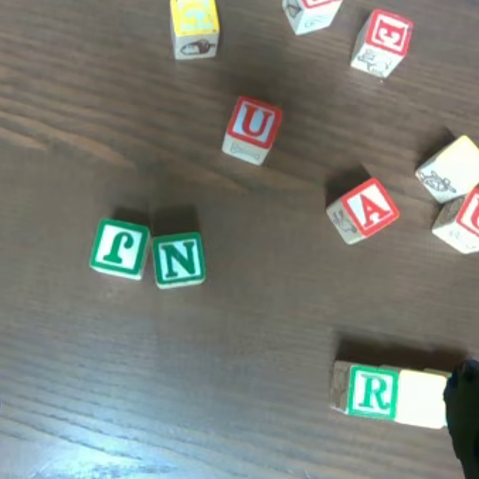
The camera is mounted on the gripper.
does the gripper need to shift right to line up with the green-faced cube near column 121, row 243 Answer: No.
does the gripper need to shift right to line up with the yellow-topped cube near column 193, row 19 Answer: No.
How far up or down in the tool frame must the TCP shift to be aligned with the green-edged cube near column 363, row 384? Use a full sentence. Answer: The gripper's vertical error to the green-edged cube near column 363, row 384, expressed in its own frame, is 131mm down.
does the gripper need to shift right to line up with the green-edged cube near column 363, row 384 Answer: Yes.
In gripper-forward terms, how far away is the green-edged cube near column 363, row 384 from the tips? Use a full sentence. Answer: The forward distance from the fingertips along the approach axis to the green-edged cube near column 363, row 384 is 130mm.
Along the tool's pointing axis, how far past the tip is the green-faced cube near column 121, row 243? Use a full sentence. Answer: The forward offset of the green-faced cube near column 121, row 243 from the gripper's fingertips along the gripper's pointing direction is 169mm.
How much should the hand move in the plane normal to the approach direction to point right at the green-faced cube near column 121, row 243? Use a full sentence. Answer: The sideways and vertical offset from the gripper's axis to the green-faced cube near column 121, row 243 is 56mm to the left and 58mm down.
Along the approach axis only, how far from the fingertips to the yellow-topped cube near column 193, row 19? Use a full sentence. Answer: Ignoring sideways offset, the yellow-topped cube near column 193, row 19 is ahead of the fingertips along the approach axis by 264mm.
